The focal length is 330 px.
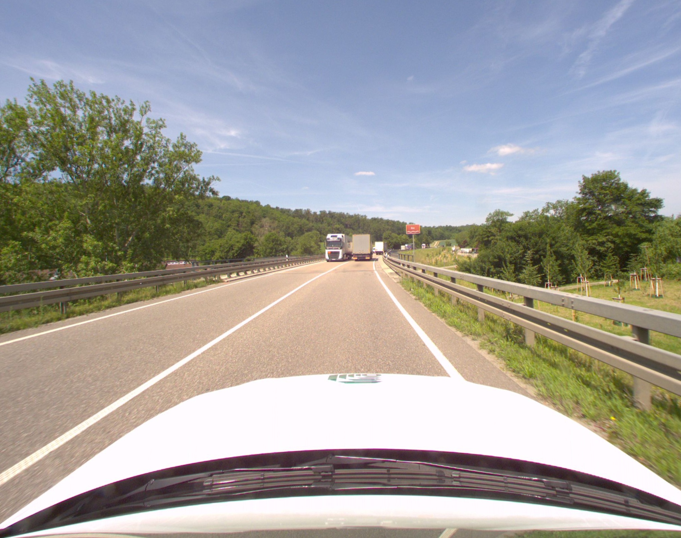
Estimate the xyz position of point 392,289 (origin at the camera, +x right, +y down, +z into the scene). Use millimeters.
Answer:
(2054, 757, 12777)

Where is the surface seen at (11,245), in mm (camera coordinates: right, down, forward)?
(-26729, -1926, 27475)

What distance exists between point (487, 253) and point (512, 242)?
11.8 ft

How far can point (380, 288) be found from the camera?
13114 mm

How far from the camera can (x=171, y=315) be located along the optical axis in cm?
816

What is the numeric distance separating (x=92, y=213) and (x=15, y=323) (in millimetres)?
29624

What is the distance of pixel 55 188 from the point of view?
93.6 ft

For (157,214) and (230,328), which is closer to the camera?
(230,328)

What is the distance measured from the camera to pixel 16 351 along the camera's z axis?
535cm

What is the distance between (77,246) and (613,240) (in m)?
77.3

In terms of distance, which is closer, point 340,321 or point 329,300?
point 340,321

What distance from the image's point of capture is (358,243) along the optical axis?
151ft

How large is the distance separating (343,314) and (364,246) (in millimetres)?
38313

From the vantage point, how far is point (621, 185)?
157 feet

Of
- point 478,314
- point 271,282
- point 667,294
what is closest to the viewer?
point 478,314

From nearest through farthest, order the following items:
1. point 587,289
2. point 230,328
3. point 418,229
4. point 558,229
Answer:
point 230,328 < point 418,229 < point 587,289 < point 558,229

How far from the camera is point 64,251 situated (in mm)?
31308

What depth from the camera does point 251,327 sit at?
6757 millimetres

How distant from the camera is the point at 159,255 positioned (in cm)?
3303

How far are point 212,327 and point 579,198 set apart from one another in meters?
62.6

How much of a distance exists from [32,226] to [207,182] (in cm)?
1753

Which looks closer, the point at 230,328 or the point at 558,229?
the point at 230,328

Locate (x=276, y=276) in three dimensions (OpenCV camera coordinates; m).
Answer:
(-3.95, 0.42, 20.53)
